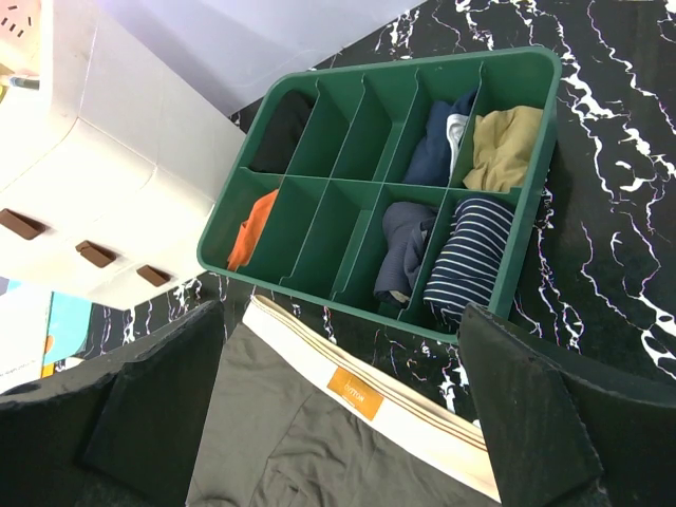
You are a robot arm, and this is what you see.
sideways move to the black cloth located at x=285, y=127: 0.06 m to the left
the black cloth located at x=285, y=127 forward offset from the jaw tips along the gripper's pointing direction: 0.32 m
